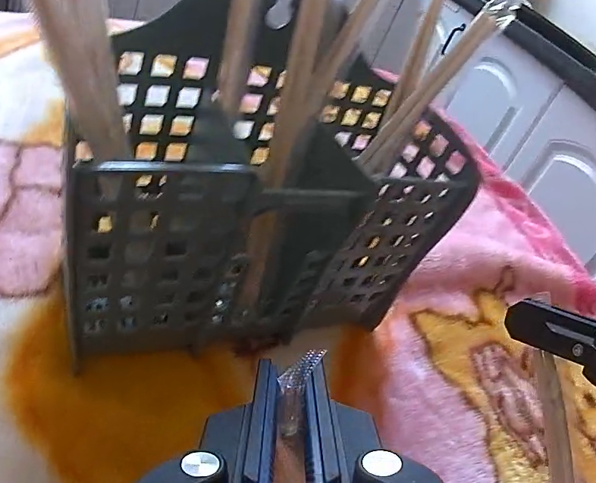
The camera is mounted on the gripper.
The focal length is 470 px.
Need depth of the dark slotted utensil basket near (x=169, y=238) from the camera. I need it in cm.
15.8 centimetres
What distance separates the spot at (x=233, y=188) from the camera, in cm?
15.3 centimetres
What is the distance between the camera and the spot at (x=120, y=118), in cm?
17.3 centimetres
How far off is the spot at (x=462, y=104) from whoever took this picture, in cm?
106.9 centimetres
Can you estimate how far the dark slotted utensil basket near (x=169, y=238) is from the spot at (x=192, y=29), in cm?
8.8 centimetres
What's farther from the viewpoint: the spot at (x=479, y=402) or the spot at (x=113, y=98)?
the spot at (x=479, y=402)
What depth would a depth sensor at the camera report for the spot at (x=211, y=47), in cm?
18.3 centimetres
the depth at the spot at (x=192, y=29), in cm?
17.5 centimetres
